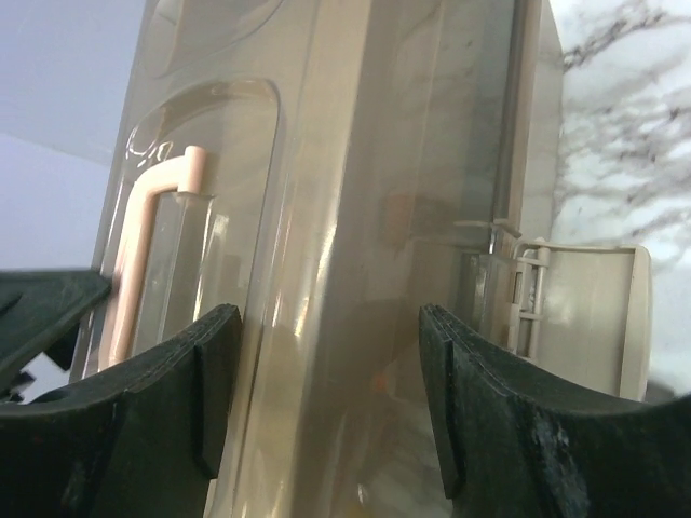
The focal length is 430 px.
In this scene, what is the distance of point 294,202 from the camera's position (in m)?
0.126

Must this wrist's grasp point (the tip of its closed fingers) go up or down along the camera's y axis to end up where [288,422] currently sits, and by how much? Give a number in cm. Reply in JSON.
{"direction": "down", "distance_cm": 2.3}

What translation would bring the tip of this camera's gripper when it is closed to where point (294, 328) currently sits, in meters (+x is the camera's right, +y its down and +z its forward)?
(-0.009, -0.001, -0.031)

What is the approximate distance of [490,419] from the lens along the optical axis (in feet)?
0.256

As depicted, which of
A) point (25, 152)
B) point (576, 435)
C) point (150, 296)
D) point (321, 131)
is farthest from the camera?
point (25, 152)

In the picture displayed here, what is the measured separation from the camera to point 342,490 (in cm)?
12.1

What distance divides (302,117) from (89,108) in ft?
1.494

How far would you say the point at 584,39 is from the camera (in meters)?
0.292

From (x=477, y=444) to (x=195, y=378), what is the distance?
6.6cm

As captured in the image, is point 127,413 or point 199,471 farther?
point 199,471

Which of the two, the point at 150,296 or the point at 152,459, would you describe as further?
the point at 150,296

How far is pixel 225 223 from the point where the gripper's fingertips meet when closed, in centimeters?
5.4

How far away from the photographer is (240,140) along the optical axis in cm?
16.2

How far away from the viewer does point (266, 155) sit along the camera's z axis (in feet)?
0.488

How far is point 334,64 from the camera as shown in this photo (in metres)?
0.128

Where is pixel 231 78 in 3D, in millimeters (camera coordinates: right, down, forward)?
(-46, -72, 167)

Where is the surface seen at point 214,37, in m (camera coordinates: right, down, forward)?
(-0.059, -0.098, 0.183)

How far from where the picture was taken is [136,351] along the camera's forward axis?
0.619ft

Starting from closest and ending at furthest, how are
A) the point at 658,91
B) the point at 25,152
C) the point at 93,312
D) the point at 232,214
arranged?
the point at 232,214
the point at 93,312
the point at 658,91
the point at 25,152

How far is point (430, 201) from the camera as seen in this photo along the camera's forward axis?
150 millimetres

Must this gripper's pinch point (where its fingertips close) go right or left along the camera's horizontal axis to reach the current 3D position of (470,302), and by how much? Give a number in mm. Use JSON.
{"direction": "right", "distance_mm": 55}

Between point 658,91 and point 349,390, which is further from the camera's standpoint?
point 658,91

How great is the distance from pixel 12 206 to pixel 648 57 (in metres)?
0.660

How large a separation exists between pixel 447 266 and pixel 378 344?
0.150ft

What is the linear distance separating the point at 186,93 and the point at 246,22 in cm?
4.3

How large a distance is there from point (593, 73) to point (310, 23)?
0.235 meters

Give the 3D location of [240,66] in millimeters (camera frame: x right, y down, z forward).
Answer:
(-42, -76, 164)
